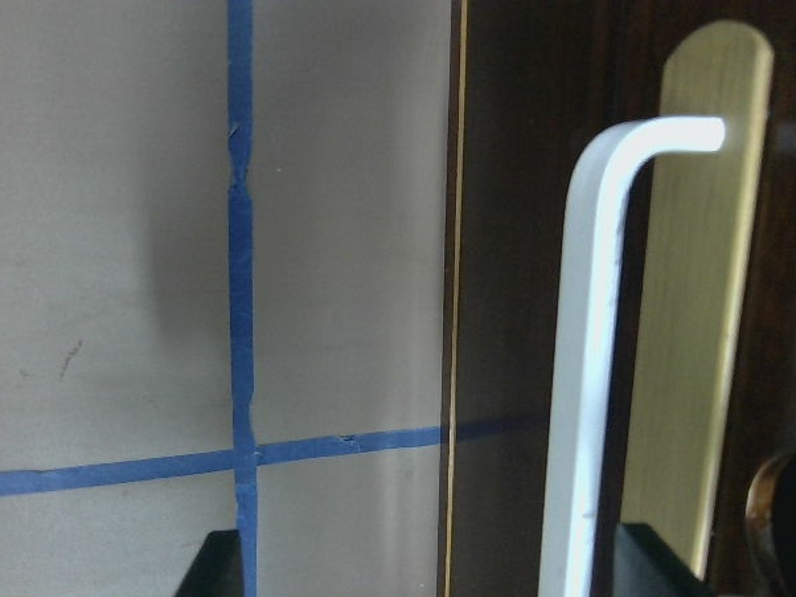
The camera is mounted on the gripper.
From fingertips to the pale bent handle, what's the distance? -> Distance is 0.102m.
